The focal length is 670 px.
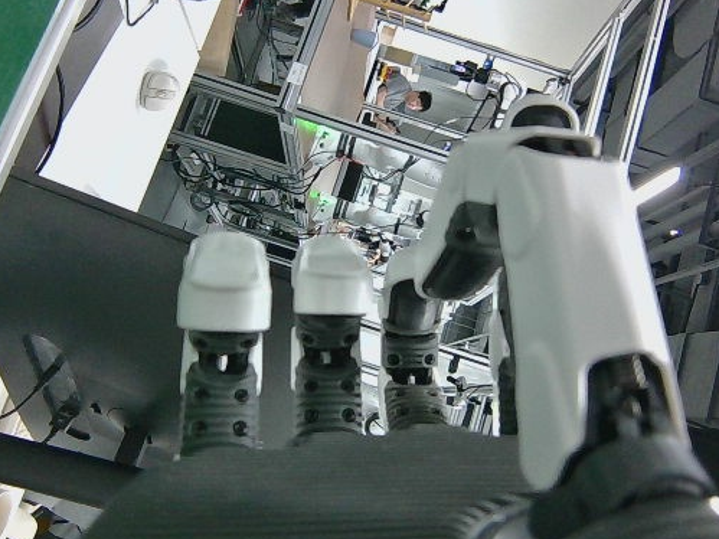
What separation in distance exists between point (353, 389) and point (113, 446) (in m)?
0.562

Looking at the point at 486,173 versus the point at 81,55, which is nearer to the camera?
the point at 486,173

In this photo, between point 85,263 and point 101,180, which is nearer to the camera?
point 85,263

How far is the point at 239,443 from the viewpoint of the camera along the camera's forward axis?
18.5 centimetres

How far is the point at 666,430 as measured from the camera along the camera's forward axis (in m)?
0.094

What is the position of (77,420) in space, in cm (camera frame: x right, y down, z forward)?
(-28.8, 15.4, 68.1)

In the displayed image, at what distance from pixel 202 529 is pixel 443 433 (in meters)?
0.060

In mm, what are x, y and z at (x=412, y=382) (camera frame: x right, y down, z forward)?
(16, 33, 198)

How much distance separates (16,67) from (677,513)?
0.795 ft

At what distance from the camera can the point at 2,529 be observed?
80.5 cm

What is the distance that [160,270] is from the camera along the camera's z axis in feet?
1.496

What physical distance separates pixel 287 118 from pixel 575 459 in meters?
2.362

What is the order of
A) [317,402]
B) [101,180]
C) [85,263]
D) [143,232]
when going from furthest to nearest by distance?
[101,180]
[85,263]
[143,232]
[317,402]

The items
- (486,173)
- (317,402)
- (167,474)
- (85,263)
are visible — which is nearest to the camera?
(486,173)

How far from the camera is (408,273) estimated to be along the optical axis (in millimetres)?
180

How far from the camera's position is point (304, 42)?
91.21 inches

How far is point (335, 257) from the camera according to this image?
199 mm

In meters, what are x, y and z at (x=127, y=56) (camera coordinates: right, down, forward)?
(-0.331, -0.304, 0.950)

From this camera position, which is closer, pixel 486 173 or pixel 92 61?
pixel 486 173

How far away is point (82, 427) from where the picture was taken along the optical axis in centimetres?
68.5

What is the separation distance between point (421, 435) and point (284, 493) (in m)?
0.038

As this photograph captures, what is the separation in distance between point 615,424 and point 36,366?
622 millimetres

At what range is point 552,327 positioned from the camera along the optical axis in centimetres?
10.2
